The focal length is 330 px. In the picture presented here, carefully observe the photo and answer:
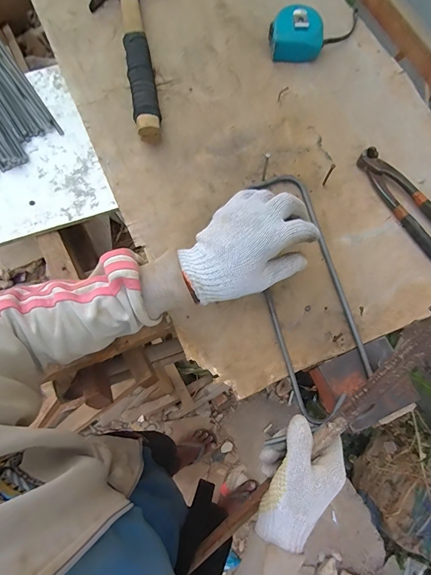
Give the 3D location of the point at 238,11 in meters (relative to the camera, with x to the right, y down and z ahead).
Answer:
(0.041, -0.460, 0.628)

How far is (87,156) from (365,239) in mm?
427

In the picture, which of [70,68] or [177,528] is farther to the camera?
[70,68]

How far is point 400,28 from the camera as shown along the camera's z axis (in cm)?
83.9

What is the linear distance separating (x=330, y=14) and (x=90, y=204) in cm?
51.4

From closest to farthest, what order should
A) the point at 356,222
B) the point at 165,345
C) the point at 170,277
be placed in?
the point at 170,277, the point at 356,222, the point at 165,345

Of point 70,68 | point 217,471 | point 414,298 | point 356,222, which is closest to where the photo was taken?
point 414,298

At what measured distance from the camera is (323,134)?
53.8cm

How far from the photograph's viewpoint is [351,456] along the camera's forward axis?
1.660m

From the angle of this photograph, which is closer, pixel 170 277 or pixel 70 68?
pixel 170 277

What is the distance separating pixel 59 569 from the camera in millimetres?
172

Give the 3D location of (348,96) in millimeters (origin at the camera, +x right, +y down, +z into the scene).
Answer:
(214, -299, 568)

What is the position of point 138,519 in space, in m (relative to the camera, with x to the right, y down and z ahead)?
(-0.080, 0.243, 0.319)

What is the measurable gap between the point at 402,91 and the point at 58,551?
71.7 centimetres

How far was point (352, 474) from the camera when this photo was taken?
5.163 ft

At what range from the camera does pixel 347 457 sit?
1668 mm

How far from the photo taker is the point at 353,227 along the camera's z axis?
1.575 ft

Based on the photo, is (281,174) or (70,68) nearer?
(281,174)

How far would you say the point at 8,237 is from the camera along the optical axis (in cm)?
48.6

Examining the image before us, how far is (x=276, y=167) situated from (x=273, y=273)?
22.1cm

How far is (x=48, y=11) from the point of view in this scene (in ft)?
2.080

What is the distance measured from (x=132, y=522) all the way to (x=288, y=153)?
52.5 centimetres

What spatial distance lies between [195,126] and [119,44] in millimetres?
199
